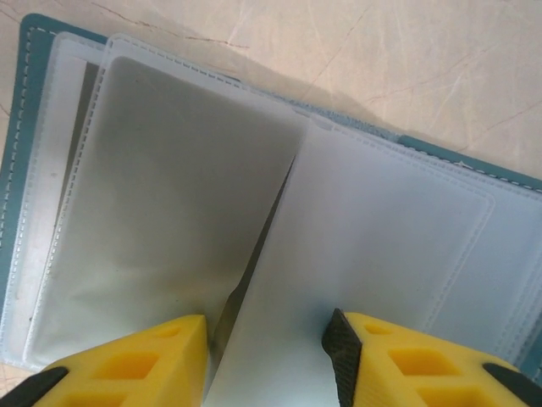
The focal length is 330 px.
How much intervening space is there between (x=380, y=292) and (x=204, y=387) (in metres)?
0.059

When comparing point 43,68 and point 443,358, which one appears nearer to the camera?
point 443,358

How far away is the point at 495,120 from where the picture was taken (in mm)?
84

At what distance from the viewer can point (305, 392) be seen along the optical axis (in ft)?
0.319

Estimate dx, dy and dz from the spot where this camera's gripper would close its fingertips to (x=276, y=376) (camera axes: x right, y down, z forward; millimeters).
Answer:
(1, 15, 4)

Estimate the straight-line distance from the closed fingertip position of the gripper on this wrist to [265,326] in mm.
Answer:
2

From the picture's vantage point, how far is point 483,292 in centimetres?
9.0

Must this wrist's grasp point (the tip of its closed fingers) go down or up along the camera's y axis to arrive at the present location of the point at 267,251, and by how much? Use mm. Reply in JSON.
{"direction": "up", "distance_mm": 22}

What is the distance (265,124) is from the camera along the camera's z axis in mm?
86

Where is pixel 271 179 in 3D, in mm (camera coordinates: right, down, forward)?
(1, -7, 88)

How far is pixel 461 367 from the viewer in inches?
2.42

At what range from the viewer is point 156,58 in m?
0.088

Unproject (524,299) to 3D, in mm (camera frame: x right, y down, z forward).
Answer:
(69, 26, 89)

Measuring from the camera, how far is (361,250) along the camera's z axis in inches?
3.49

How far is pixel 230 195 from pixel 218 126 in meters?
0.018

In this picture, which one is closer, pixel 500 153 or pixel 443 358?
pixel 443 358

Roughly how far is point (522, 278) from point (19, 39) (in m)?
0.149

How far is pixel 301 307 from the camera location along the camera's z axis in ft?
0.303

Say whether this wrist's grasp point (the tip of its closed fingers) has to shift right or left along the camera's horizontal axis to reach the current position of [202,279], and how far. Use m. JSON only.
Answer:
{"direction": "left", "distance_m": 0.019}

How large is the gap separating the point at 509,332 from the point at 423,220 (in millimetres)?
41

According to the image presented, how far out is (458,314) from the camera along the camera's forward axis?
9.2cm

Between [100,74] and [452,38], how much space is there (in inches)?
3.59

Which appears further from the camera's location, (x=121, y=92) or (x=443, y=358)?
(x=121, y=92)

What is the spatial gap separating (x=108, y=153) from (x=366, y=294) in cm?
8.0

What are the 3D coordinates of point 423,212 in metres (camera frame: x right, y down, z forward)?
(0.041, 0.002, 0.087)
